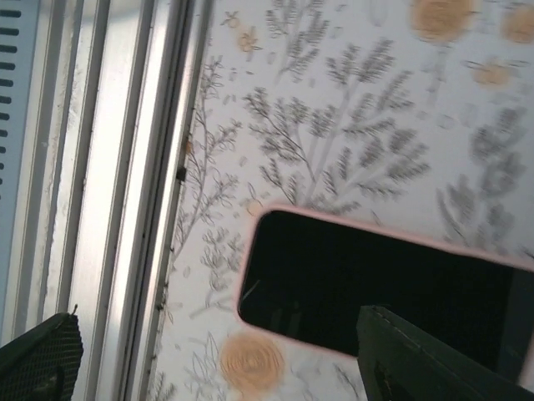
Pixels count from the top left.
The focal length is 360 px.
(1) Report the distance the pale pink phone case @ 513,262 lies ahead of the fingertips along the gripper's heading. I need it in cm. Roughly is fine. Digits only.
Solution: 9
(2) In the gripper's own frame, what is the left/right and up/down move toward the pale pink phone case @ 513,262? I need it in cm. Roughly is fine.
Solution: right 15, down 4
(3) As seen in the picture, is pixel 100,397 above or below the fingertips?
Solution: below
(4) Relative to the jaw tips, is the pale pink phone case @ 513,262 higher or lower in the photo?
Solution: higher
